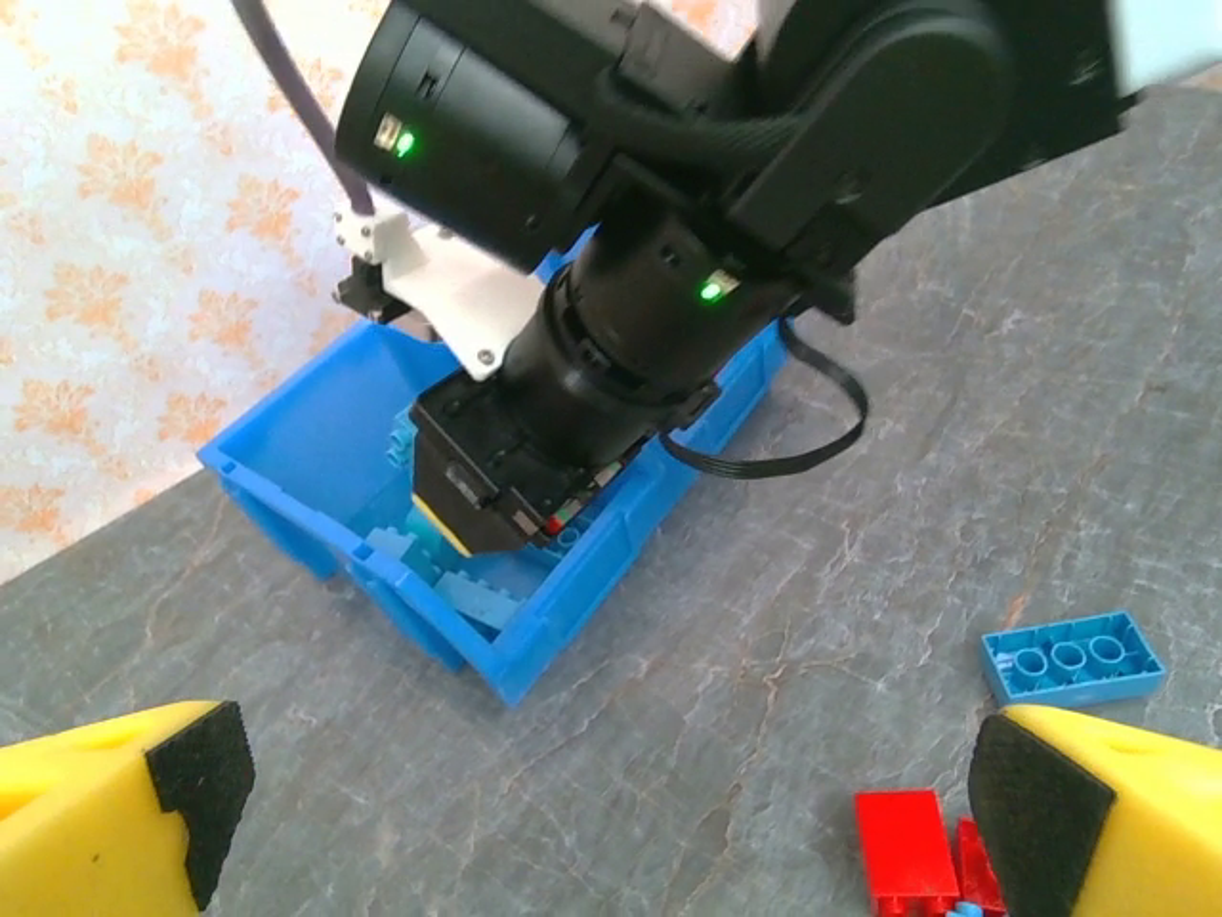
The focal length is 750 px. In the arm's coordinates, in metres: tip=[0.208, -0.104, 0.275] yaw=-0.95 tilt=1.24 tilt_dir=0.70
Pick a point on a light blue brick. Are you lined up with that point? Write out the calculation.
Light blue brick: at (1074, 656)
Going straight down, the gripper lands: below the picture
Gap right in the picture ≈ 0.153 m
Gap up in the picture ≈ 0.133 m
Picture right, in the arm's axes = (cos(yaw), sin(yaw)) = (cos(-0.95), sin(-0.95)) = (0.582, -0.813)
Picture up, in the arm's axes = (-sin(yaw), cos(yaw)) = (0.813, 0.582)
Move = gap right · picture right + gap up · picture up = 0.153 · (0.582, -0.813) + 0.133 · (0.813, 0.582) = (0.197, -0.047) m
Goal = tip + move = (0.208, -0.104) + (0.197, -0.047) = (0.405, -0.151) m
Distance to move = √(0.197² + (-0.047)²) = 0.203 m
Lined up (within 0.02 m)? 0.203 ≥ 0.02, so no
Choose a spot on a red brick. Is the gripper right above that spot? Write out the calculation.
Red brick: at (902, 845)
Going straight down, the gripper lands: below the picture
Gap right in the picture ≈ 0.059 m
Gap up in the picture ≈ 0.056 m
Picture right, in the arm's axes = (cos(yaw), sin(yaw)) = (cos(-0.95), sin(-0.95)) = (0.582, -0.813)
Picture up, in the arm's axes = (-sin(yaw), cos(yaw)) = (0.813, 0.582)
Move = gap right · picture right + gap up · picture up = 0.059 · (0.582, -0.813) + 0.056 · (0.813, 0.582) = (0.080, -0.015) m
Goal = tip + move = (0.208, -0.104) + (0.080, -0.015) = (0.288, -0.119) m
Distance to move = √(0.080² + (-0.015)²) = 0.081 m
Lined up (within 0.02 m)? 0.081 ≥ 0.02, so no
